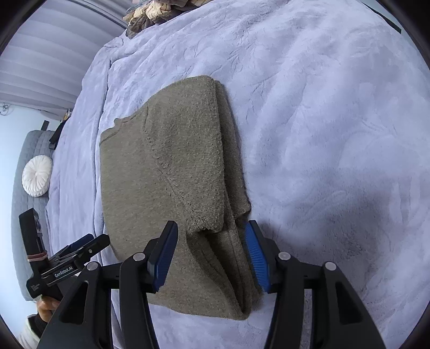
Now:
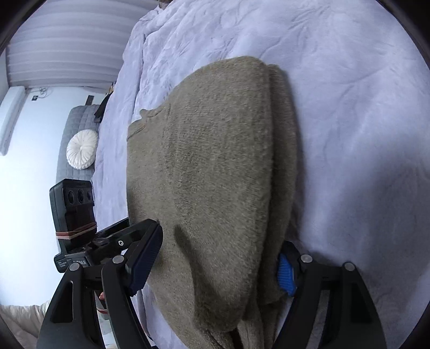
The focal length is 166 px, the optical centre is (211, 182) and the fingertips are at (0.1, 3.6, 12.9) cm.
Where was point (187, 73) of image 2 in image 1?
[156, 90]
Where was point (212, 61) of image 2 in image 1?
[178, 80]
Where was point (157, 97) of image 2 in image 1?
[129, 110]
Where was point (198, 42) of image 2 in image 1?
[166, 68]
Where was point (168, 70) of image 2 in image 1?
[139, 89]
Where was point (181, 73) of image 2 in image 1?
[150, 90]
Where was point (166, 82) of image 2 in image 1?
[137, 98]
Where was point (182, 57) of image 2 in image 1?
[152, 79]
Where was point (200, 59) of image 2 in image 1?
[166, 80]
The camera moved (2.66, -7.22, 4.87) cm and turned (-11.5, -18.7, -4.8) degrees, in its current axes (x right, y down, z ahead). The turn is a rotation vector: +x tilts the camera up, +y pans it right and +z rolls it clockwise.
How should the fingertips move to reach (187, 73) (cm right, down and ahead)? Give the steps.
Same point in image 1: (156, 90)
Lens distortion: too large to triangulate
Depth by eye ~ 15.8 cm
Right of the camera ~ -2.8 cm
Down from the camera ~ -12.6 cm
Offset = (right, down, depth) - fingertips = (-2.8, -12.6, 15.8) - (0.1, 3.6, 12.9) = (-2.9, -16.2, 2.9) cm
Between the fingers? no
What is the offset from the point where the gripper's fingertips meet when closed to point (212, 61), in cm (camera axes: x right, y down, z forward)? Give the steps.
Same point in image 1: (178, 80)
Lens distortion: too large to triangulate
Depth by eye ~ 12.8 cm
Right of the camera ~ 0.1 cm
Down from the camera ~ -11.7 cm
Offset = (right, down, depth) - fingertips = (0.1, -11.7, 12.8) - (0.1, 3.6, 12.9) = (0.0, -15.3, -0.1) cm
Between the fingers? no
